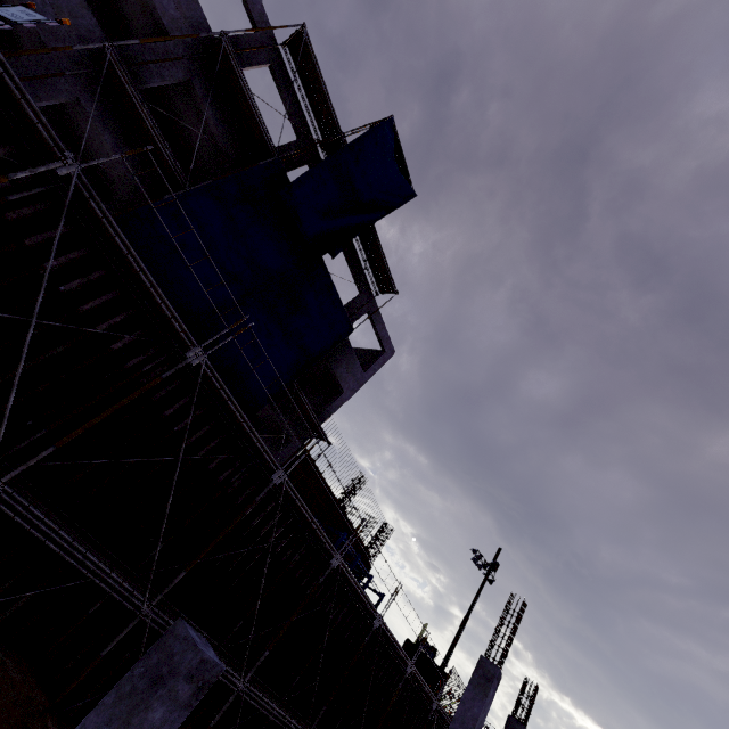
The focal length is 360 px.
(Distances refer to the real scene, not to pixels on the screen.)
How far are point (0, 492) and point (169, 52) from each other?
14.9 meters

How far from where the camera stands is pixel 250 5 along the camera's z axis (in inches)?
582

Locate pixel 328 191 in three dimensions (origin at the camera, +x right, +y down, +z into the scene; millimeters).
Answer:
(-1551, -7460, 15758)

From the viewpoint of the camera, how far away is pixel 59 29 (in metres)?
10.9

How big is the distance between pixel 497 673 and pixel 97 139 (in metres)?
22.3

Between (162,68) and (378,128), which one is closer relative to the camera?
(162,68)

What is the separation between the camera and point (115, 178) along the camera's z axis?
46.5ft

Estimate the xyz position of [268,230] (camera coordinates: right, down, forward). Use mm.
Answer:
(-3769, -5241, 14273)

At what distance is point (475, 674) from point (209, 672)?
10.2m

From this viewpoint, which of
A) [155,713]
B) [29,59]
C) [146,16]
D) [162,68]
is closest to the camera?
[155,713]

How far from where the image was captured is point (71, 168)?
630 centimetres

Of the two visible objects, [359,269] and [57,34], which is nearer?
[57,34]

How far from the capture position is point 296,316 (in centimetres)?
1560

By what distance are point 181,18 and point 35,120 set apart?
11.1m

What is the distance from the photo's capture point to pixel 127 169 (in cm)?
1235

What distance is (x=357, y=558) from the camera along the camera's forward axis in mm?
18062

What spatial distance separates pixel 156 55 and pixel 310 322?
10.7 meters

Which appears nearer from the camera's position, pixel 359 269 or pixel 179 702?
pixel 179 702

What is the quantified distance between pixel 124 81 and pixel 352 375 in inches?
583

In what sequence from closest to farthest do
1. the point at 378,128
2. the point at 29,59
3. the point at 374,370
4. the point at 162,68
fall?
the point at 29,59 < the point at 162,68 < the point at 378,128 < the point at 374,370

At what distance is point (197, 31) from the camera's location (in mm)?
13500

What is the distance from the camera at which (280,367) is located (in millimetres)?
15273

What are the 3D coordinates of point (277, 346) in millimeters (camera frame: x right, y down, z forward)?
(-3605, -730, 15078)
